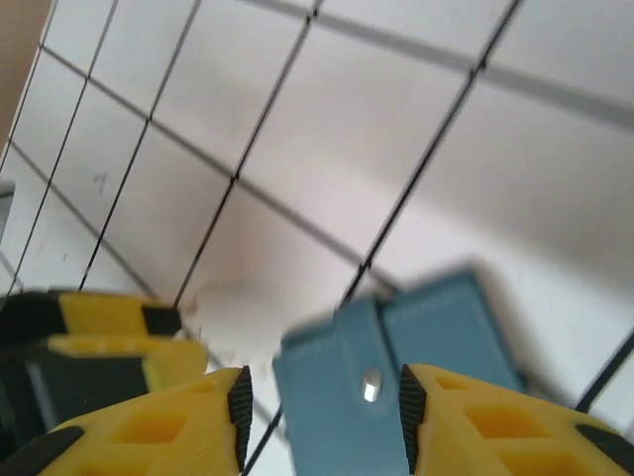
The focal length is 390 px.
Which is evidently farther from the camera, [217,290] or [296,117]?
[217,290]

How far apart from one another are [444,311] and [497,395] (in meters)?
0.09

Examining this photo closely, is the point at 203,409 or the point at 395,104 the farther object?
the point at 395,104

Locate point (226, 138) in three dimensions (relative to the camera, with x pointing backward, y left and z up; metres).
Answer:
(-0.243, 0.056, 0.064)

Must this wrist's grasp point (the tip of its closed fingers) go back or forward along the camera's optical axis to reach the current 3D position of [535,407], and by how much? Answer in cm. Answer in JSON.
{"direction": "back", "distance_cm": 2.6}

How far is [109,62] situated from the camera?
31.5 centimetres

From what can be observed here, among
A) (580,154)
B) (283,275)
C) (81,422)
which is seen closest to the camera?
(81,422)

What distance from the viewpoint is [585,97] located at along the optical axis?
148mm

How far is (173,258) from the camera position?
0.850ft

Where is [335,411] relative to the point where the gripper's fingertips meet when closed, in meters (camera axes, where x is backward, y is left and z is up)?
(-0.081, -0.006, -0.041)

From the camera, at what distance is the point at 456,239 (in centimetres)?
16.9

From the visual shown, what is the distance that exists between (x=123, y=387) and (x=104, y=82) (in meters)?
0.27

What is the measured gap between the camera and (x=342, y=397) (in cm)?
17.2

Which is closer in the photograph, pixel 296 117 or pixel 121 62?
pixel 296 117

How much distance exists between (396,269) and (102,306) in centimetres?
15.6

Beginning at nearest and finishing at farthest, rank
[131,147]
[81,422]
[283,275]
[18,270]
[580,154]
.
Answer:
[81,422] → [580,154] → [283,275] → [131,147] → [18,270]

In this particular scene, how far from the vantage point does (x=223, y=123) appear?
0.24m

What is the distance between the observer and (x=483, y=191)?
0.540 ft

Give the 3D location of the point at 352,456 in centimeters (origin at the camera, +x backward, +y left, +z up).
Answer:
(-16.9, -1.5, -9.3)

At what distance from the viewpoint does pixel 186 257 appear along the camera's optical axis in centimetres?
25.3

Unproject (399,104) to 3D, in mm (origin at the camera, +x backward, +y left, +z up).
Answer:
(-186, -40, 66)

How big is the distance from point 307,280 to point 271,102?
105 millimetres

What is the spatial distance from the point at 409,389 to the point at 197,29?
0.889 feet

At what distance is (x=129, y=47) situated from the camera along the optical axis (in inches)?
11.94

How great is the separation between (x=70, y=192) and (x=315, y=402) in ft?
0.93

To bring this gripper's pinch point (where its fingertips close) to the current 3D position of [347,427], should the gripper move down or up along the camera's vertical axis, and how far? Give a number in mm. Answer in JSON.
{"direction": "down", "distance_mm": 47}

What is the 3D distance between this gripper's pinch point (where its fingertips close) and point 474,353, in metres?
0.08
